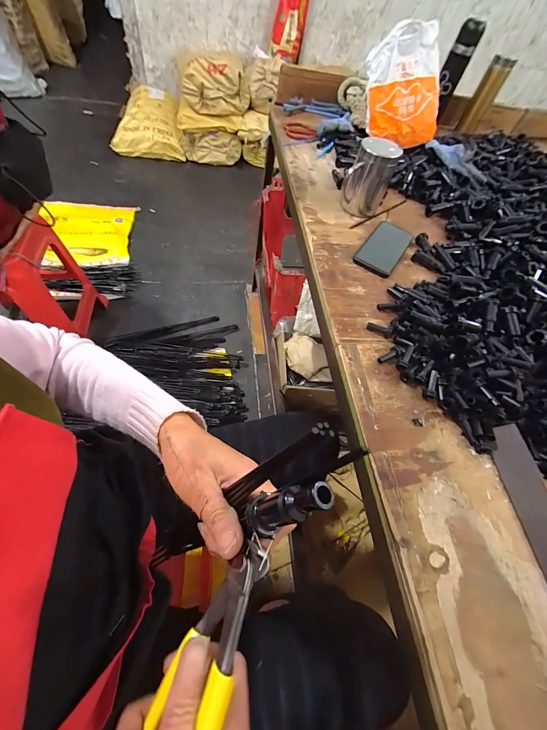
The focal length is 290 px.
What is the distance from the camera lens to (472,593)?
0.30m

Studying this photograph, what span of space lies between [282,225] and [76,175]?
145.4 centimetres

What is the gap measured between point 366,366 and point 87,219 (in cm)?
170.8

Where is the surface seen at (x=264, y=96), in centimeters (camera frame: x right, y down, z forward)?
(-5.8, -158.1, 173.3)

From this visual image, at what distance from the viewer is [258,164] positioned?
2.00 meters

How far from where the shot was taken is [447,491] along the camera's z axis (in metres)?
0.35

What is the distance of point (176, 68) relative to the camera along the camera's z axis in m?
1.91

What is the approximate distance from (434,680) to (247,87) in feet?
8.17

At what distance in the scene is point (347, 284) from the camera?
20.34 inches

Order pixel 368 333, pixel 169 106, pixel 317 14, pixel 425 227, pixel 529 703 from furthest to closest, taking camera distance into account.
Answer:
pixel 169 106 > pixel 317 14 > pixel 425 227 > pixel 368 333 > pixel 529 703

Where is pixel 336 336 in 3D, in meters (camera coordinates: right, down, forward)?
(0.095, -0.043, 0.449)

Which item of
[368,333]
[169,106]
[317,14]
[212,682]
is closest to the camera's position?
[212,682]

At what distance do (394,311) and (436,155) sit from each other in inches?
21.72

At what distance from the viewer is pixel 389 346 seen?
454mm

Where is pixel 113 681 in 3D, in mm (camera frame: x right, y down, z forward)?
(-162, 318, 292)

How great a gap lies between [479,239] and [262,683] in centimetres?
74.5

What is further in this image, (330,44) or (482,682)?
(330,44)

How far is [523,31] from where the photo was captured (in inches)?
68.58

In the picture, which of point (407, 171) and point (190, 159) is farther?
point (190, 159)

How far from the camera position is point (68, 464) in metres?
0.23

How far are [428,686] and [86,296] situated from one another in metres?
1.41

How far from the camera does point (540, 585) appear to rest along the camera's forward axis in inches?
12.31

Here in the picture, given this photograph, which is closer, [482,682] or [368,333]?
[482,682]
